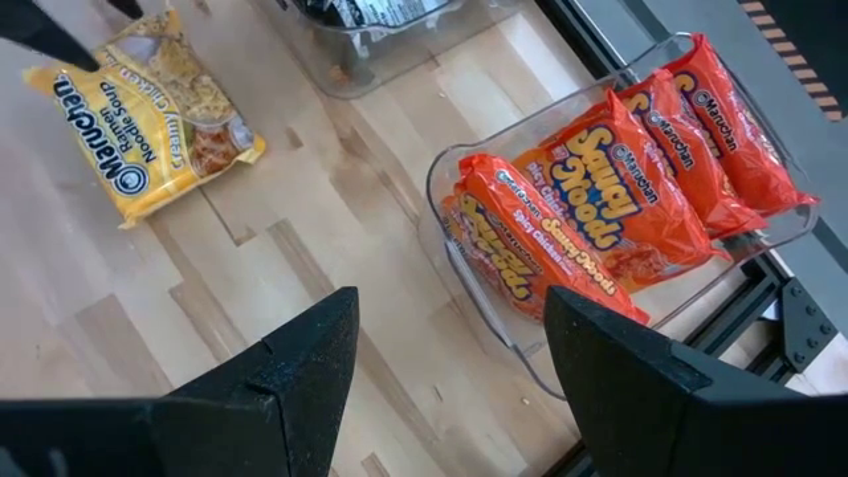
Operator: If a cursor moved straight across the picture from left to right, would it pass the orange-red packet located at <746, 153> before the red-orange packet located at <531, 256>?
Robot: no
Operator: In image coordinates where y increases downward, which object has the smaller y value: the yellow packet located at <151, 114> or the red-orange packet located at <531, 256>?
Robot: the yellow packet
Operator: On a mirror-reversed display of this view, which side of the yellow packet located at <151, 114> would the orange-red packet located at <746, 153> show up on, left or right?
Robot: left
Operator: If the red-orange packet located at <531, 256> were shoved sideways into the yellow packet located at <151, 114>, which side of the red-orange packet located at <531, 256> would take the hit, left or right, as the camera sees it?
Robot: left
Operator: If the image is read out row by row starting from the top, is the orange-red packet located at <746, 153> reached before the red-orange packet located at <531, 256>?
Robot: yes
